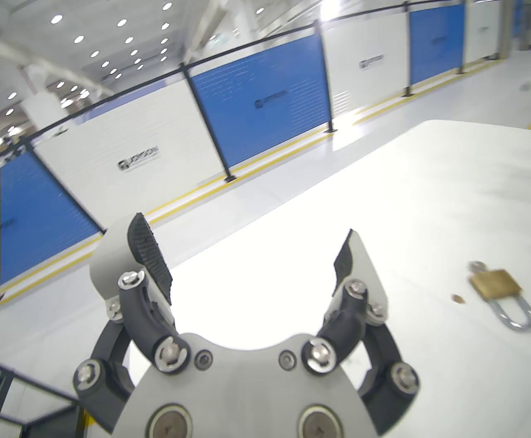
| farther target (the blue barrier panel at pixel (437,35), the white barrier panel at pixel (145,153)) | the blue barrier panel |
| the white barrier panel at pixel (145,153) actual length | 133.1 cm |
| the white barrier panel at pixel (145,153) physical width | 91.1 cm |
